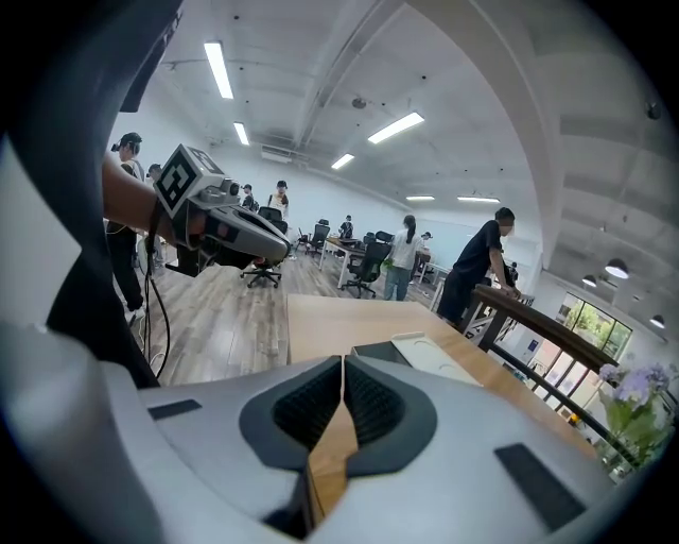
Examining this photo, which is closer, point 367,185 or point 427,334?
point 427,334

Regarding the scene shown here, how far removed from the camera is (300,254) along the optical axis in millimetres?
4756

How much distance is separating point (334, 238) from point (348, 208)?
233.3 centimetres

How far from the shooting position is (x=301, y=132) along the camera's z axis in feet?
10.454

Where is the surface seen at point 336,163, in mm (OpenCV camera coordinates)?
(-127, -3002, 3760)

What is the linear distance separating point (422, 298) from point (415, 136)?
3.779 metres

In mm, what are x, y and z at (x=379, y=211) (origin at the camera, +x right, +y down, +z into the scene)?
(1391, -2363, 5616)

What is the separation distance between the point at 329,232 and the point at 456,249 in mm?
4210

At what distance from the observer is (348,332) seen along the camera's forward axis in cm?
53.7

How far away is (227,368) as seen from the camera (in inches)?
36.76

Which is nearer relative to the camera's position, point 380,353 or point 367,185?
point 380,353

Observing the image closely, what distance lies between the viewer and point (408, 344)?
415mm

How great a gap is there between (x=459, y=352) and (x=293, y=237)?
197.84 inches

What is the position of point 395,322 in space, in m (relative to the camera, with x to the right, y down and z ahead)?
(0.235, 0.204, 0.672)

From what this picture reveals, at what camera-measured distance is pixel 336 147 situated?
380.4 cm

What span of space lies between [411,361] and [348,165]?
5.892 metres

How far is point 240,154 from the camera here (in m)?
3.691

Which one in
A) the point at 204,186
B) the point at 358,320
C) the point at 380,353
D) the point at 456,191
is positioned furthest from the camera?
the point at 456,191

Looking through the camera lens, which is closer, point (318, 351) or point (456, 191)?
point (318, 351)

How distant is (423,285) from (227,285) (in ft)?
17.096

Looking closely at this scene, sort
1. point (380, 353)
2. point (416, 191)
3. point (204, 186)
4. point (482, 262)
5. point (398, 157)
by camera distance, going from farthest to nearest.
point (416, 191)
point (398, 157)
point (482, 262)
point (380, 353)
point (204, 186)

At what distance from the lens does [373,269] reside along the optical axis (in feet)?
8.727

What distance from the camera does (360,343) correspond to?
0.491 metres
